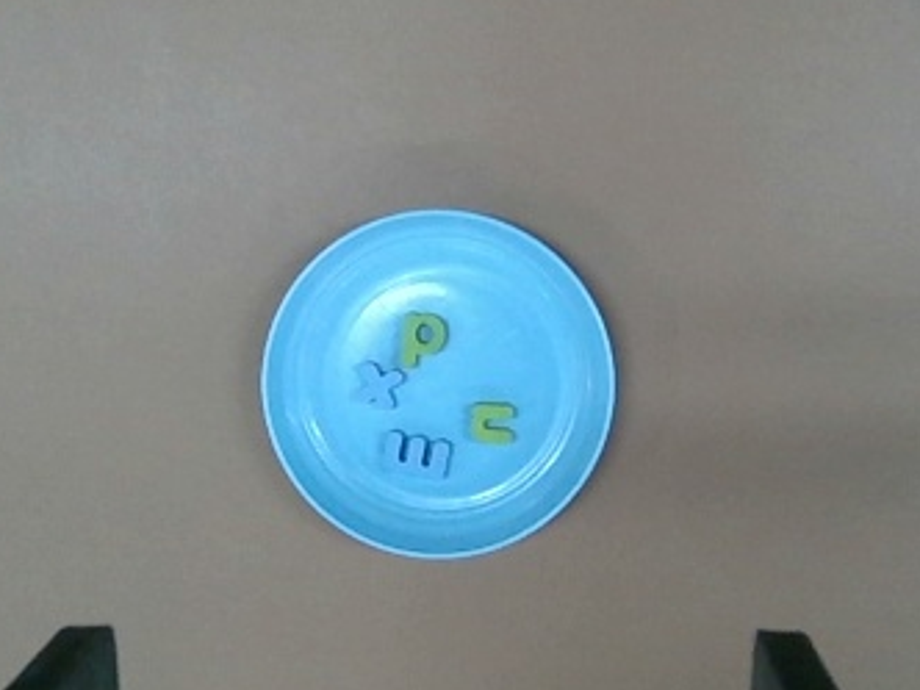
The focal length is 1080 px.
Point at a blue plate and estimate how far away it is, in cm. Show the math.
Position in the image: (441, 369)
Opposite edges: (264, 383), (613, 383)
Span in pixels = 613 − 264 = 349 px
Real span ≈ 19.9 cm
Distance = focal length × real span / span in pixels = 1080 × 19.9 / 349 = 61.6 cm
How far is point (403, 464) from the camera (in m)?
0.630
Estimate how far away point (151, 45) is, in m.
0.621
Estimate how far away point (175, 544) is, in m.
0.639
